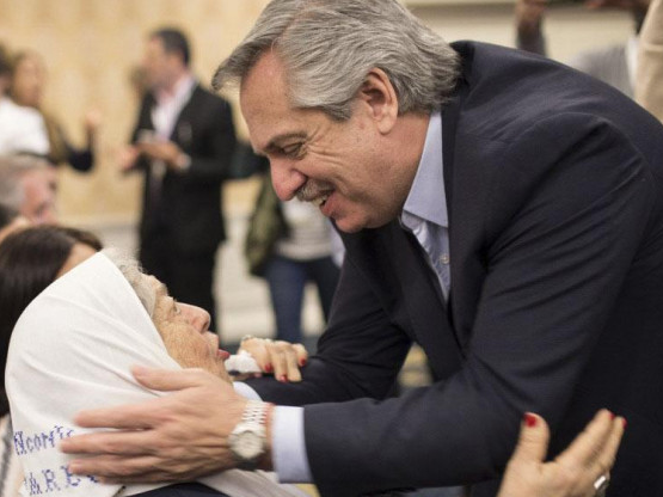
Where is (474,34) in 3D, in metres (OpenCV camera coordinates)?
(0.92, -1.38, 7.56)

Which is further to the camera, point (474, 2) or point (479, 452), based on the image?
point (474, 2)

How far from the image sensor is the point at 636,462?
1879mm

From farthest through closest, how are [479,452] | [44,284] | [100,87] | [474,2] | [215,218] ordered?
[100,87]
[474,2]
[215,218]
[44,284]
[479,452]

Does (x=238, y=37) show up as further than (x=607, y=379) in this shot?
Yes

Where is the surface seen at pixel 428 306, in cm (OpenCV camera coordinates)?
(17, 10, 203)

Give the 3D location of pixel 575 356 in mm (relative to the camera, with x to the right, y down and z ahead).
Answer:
(349, 155, 1686)

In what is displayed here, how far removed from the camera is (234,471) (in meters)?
1.92

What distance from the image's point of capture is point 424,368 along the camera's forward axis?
20.8ft

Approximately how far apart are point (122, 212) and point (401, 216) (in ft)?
23.5

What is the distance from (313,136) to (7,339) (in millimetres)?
857

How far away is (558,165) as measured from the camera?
1695 millimetres

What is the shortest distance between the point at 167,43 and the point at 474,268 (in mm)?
4730

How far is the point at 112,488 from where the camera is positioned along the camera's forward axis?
175 centimetres

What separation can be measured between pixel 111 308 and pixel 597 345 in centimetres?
77

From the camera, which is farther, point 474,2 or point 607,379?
point 474,2

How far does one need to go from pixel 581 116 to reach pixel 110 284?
0.79 meters

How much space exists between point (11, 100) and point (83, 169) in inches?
23.5

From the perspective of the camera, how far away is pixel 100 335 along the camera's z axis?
1.81m

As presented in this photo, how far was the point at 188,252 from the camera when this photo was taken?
6.22 m

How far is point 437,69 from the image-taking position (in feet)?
6.08

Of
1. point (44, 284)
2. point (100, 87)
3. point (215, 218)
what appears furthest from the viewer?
point (100, 87)

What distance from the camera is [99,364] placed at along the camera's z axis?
1.78m
